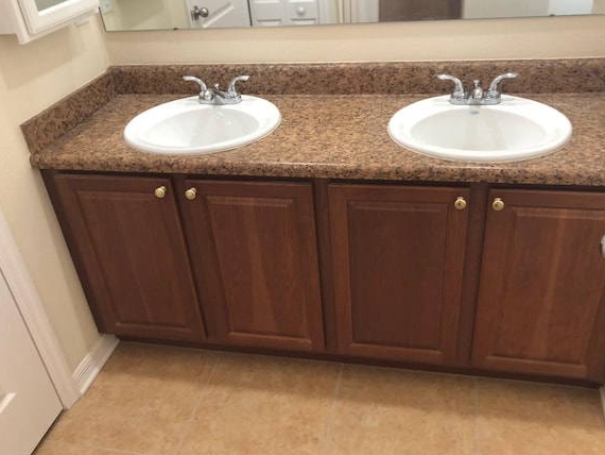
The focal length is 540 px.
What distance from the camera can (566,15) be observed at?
5.20ft

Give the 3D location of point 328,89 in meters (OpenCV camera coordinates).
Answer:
(0.09, -0.46, 1.82)

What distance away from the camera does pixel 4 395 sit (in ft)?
5.11

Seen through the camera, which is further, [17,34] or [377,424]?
[377,424]

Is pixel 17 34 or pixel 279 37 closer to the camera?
pixel 17 34

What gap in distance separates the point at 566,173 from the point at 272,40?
1.03m

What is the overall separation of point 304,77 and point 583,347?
3.91 feet

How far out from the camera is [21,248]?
1.57 metres

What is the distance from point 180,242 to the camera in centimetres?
165

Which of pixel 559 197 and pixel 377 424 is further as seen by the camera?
pixel 377 424

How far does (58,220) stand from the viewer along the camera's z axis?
67.6 inches

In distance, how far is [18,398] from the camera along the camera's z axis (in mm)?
1598

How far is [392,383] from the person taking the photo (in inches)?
72.1

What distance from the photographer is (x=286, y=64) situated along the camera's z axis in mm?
1826

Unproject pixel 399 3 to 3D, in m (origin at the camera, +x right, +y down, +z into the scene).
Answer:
(0.30, -0.69, 1.67)

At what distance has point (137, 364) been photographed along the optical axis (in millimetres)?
1997

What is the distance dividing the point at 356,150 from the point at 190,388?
1.02 metres

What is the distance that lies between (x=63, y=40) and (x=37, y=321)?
865 millimetres

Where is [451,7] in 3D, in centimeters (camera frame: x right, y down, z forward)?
(46, -67, 165)

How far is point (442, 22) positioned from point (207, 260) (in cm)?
103

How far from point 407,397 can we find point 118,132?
1.25m
